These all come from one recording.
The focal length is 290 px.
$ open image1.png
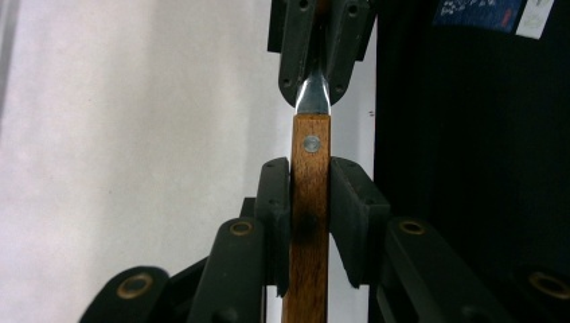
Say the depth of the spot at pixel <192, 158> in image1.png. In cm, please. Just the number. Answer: 16.1
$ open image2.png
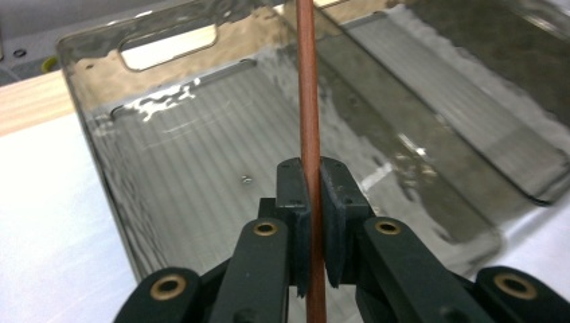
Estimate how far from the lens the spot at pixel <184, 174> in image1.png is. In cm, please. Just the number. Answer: 16.0
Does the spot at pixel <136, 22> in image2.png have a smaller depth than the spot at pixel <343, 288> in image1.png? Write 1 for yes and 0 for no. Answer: 0
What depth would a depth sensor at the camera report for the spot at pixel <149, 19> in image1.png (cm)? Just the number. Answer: 17.3
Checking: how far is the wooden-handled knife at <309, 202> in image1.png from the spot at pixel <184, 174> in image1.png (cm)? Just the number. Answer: 9.8
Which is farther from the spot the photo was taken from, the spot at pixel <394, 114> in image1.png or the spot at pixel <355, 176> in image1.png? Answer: spot at pixel <394, 114> in image1.png
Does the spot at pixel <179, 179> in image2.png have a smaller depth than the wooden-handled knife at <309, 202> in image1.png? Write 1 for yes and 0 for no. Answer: 0
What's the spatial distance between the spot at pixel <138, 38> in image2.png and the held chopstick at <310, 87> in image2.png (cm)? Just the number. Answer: 20.6
